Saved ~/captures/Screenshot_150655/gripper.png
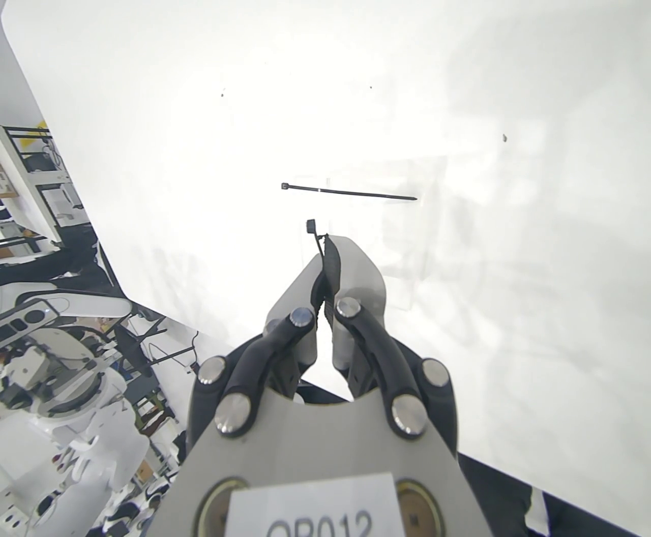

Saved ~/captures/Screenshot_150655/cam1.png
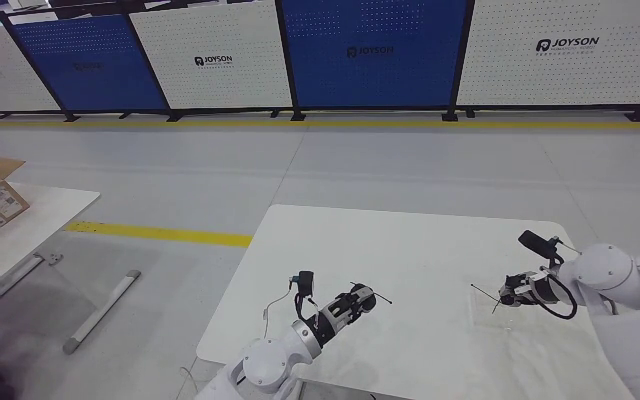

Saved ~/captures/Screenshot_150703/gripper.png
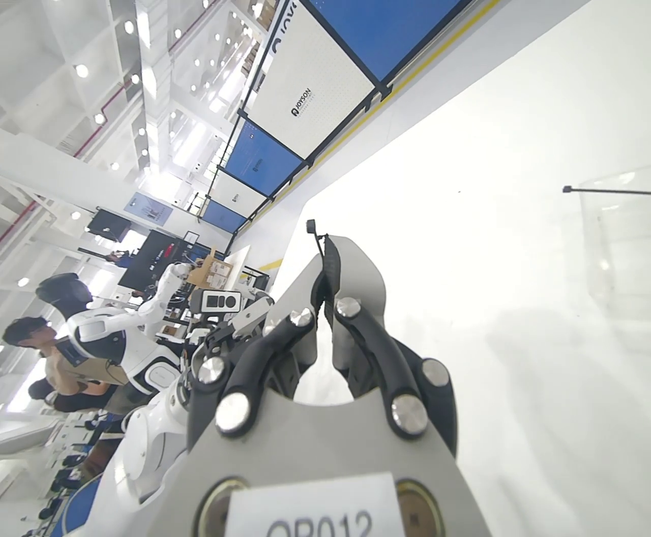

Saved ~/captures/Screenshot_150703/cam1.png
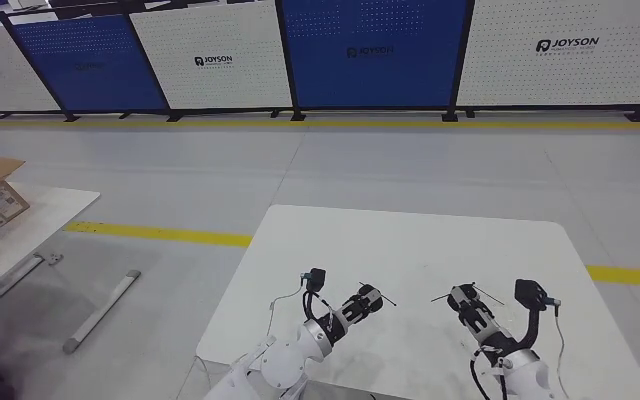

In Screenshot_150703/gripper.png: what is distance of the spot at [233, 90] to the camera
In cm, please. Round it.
Approximately 489 cm.

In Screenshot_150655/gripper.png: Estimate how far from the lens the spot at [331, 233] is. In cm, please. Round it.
Close to 22 cm.

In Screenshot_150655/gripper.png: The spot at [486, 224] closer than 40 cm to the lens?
yes

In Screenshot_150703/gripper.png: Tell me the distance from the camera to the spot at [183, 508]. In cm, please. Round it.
About 5 cm.

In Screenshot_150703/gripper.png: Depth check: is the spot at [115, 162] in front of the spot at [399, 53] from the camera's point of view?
no

